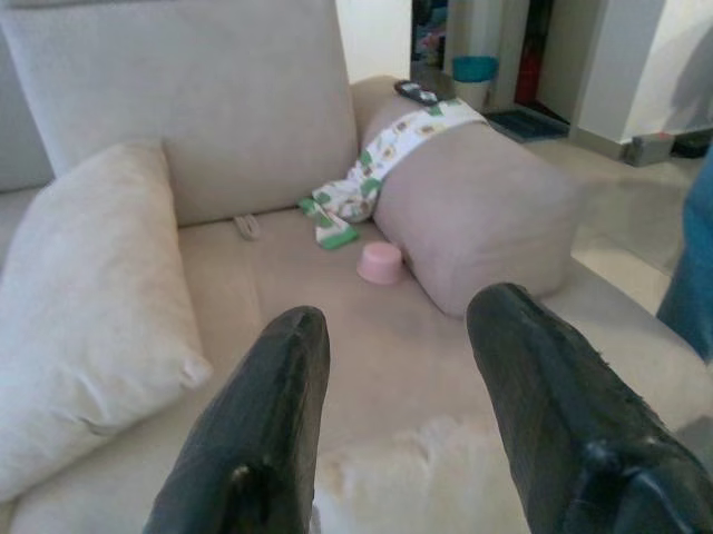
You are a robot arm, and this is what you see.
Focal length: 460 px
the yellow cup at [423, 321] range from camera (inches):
no yellow cup in this image
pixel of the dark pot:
not found
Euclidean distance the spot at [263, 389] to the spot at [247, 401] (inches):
0.1
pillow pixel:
[412, 466]
